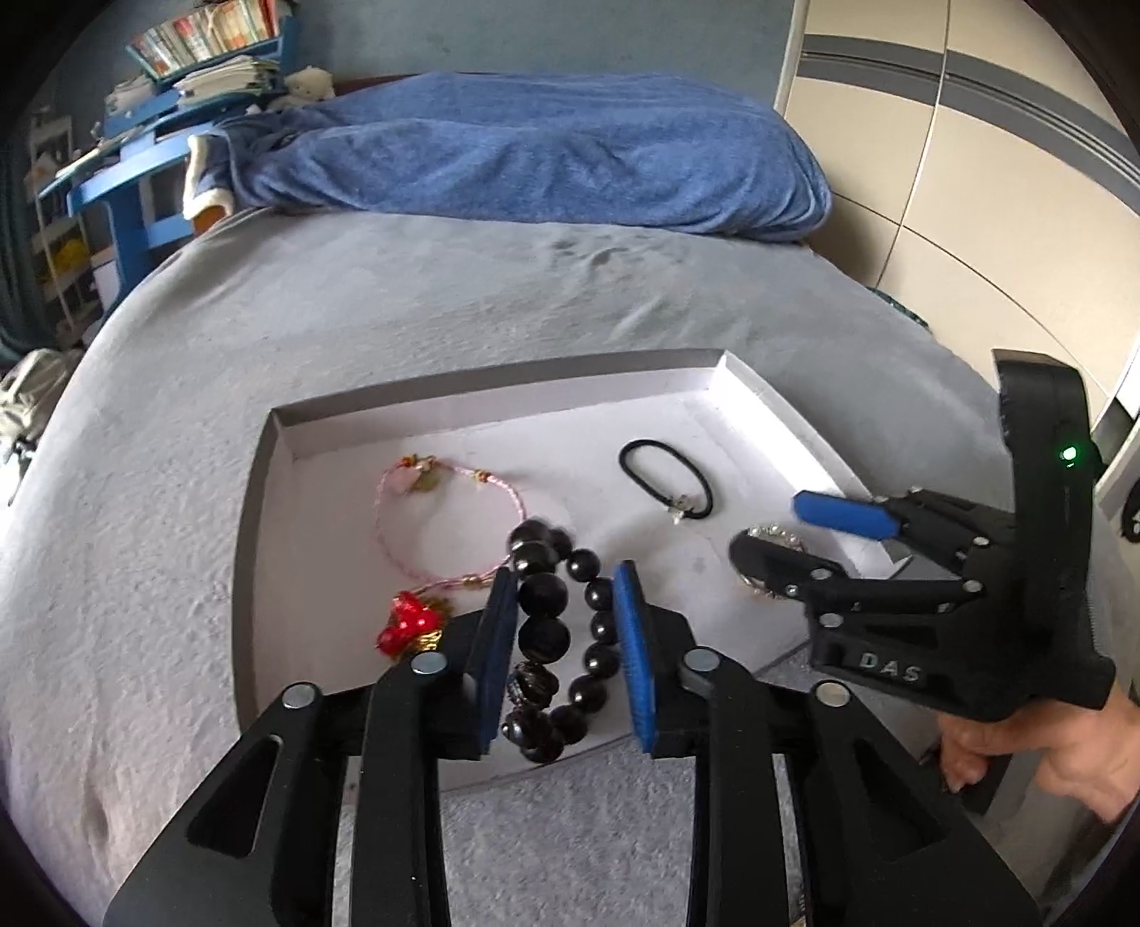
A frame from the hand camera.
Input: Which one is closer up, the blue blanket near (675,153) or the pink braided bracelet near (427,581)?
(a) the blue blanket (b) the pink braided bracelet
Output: b
